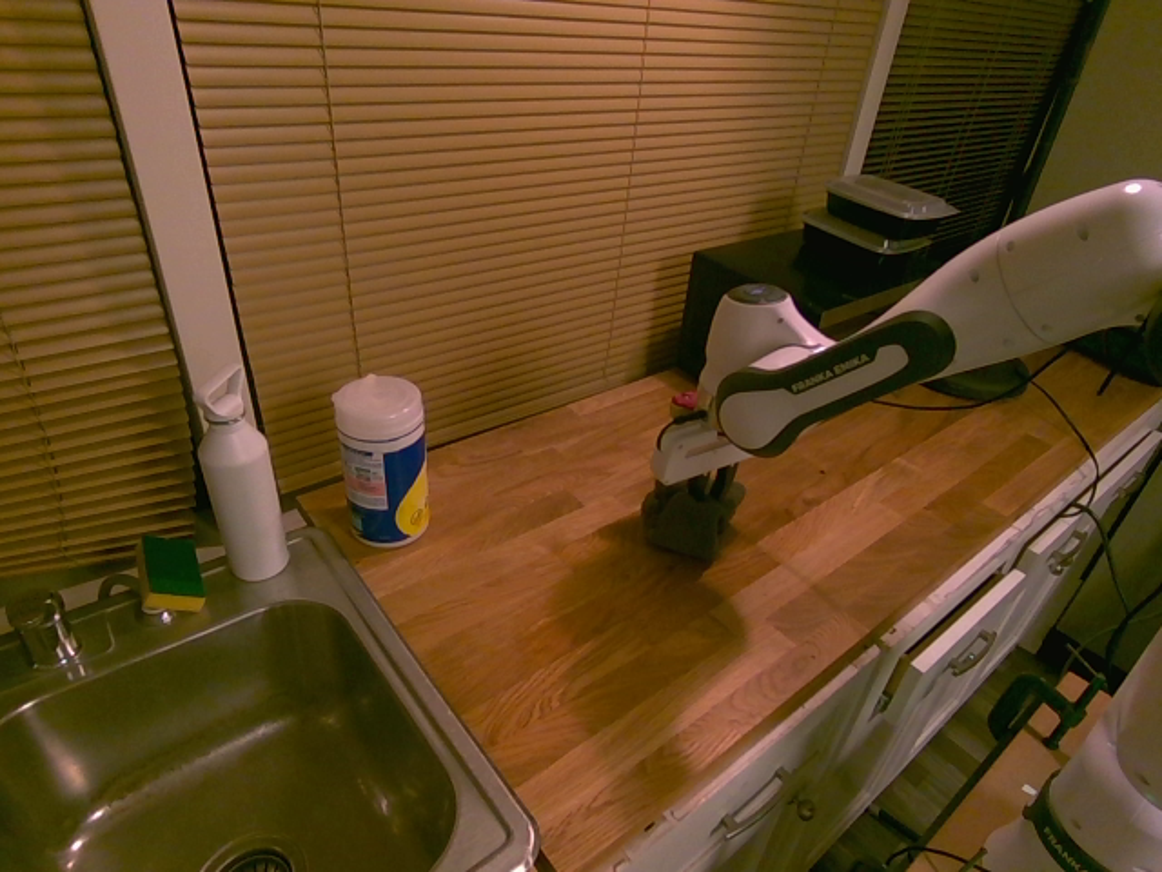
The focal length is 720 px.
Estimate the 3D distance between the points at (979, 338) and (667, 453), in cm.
39.0
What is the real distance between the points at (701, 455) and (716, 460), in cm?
3.3
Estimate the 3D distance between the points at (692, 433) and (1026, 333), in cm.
39.0
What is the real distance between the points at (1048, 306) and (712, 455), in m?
0.444
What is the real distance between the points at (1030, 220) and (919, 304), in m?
0.101
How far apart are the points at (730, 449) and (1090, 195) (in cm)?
49.3
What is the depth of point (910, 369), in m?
0.636
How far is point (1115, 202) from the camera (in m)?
0.531
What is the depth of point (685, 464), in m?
0.931
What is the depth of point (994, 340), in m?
0.612
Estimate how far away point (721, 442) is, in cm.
94.5
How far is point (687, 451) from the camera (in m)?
0.922
